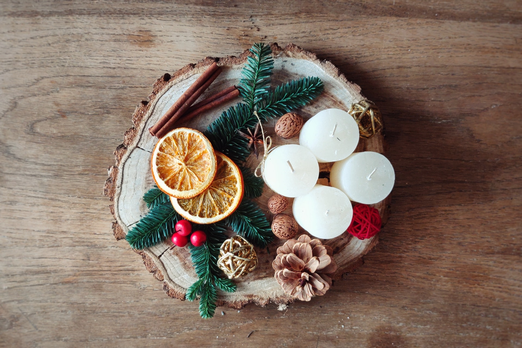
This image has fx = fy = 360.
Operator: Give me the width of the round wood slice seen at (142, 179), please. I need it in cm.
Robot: About 28 centimeters.
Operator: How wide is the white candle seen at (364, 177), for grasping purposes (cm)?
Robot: About 6 centimeters.
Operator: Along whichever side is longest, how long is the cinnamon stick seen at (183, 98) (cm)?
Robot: About 10 centimeters.
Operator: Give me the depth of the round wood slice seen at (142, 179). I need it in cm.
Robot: About 38 centimeters.
